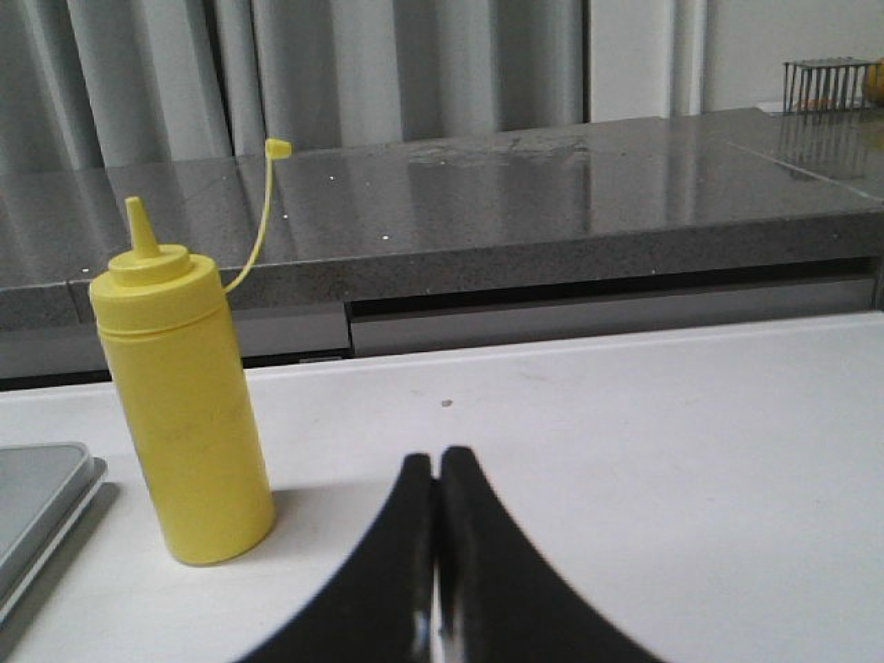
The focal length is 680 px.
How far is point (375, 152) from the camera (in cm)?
104.5
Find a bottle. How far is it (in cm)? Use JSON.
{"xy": [167, 334], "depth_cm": 33.0}
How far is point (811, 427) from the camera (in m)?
0.452
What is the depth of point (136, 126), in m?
1.148
